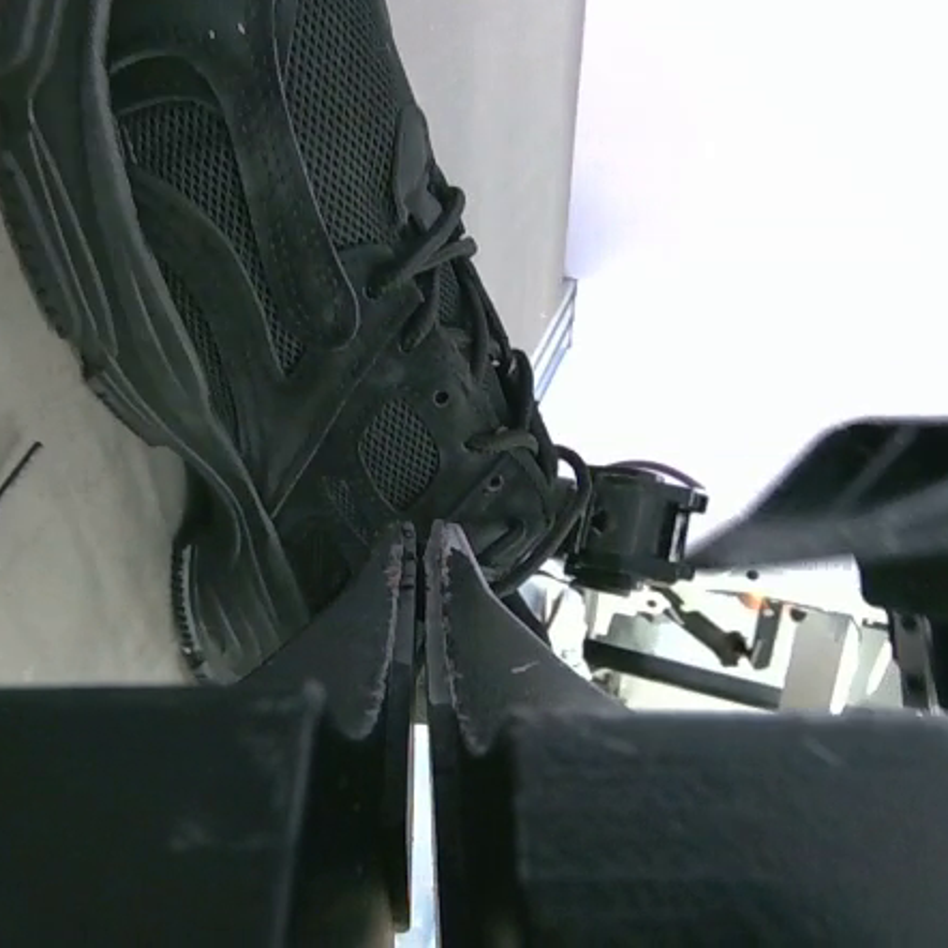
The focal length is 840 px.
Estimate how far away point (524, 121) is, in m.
0.553
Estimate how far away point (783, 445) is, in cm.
86.5
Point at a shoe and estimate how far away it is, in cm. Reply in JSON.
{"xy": [237, 213], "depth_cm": 16.8}
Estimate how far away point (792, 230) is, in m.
0.745
